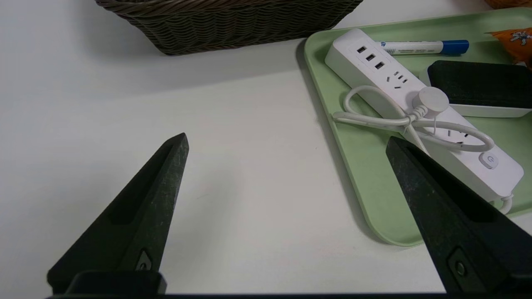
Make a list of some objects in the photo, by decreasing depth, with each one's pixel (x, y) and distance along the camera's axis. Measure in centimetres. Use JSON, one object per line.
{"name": "blue whiteboard marker", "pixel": [457, 47], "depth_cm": 34.4}
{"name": "green tray", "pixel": [382, 201], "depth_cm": 26.7}
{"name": "brown wicker basket", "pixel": [175, 27], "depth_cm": 26.2}
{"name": "white power strip", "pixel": [493, 175], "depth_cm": 25.6}

